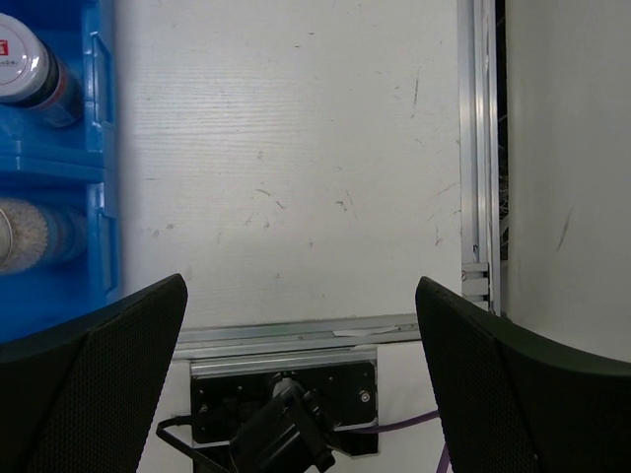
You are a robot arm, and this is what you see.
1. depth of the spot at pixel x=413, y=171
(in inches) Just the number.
17.4
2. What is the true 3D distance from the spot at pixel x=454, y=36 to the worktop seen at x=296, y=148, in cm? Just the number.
22.9
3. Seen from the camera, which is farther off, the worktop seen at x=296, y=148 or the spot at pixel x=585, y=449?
worktop seen at x=296, y=148
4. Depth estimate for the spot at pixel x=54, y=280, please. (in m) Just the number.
0.375
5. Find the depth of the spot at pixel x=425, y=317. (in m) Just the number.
0.136
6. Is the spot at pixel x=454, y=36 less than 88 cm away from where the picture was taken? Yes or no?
yes
